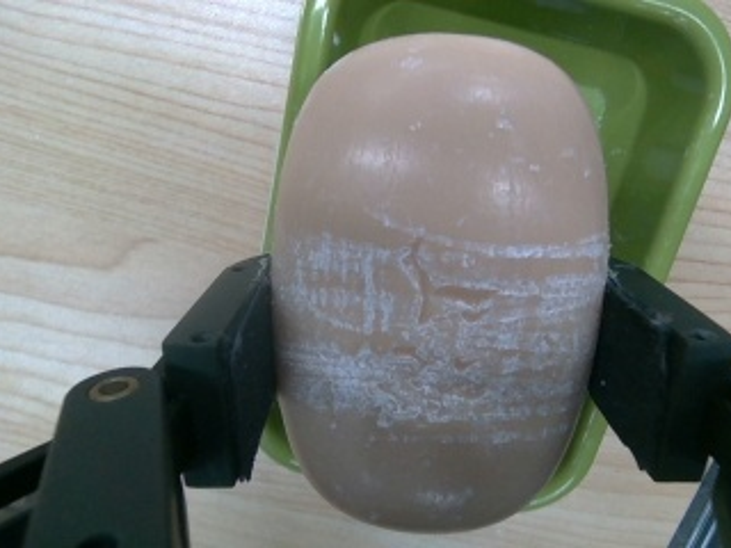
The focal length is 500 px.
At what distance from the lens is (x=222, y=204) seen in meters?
0.15

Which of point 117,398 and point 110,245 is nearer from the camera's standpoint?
point 117,398

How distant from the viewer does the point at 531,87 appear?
2.78 inches

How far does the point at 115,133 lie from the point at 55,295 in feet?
0.18

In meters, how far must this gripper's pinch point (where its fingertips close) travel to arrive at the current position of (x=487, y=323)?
0.04

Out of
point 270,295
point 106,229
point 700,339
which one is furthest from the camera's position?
point 106,229

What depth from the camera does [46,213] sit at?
0.15m

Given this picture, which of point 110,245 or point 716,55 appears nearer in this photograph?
point 716,55

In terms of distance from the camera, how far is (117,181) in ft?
0.49

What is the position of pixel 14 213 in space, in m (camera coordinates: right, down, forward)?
(-0.105, -0.018, 0.155)

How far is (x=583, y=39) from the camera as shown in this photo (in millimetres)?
118

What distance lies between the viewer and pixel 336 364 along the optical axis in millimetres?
78

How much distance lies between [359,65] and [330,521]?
16.0 centimetres

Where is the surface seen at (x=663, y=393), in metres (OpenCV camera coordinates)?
(0.044, 0.018, 0.069)

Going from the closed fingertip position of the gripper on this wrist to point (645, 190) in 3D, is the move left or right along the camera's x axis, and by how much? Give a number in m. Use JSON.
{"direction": "right", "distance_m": 0.051}

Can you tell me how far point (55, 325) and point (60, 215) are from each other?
36 mm

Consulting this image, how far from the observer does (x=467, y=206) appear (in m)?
0.07

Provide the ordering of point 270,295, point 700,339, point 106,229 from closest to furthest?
1. point 700,339
2. point 270,295
3. point 106,229

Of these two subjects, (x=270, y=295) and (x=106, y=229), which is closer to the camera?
(x=270, y=295)

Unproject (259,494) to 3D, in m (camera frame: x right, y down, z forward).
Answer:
(-0.037, 0.078, 0.177)

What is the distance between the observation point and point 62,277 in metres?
0.16

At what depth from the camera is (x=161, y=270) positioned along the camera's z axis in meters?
0.16

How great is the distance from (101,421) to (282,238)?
3.5cm

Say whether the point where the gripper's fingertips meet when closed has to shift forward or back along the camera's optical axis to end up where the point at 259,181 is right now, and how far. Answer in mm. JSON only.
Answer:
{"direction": "forward", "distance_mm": 35}

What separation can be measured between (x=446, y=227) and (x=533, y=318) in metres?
0.02

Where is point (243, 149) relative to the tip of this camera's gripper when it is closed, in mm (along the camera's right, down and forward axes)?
(-51, -42, 32)
